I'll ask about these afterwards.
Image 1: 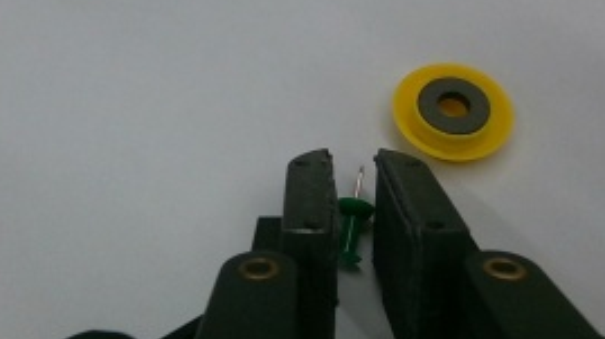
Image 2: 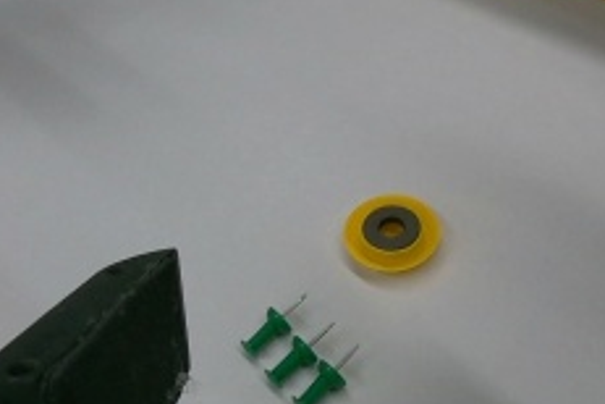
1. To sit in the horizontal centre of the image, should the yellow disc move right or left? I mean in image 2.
left
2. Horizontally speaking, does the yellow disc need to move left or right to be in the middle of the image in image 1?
left
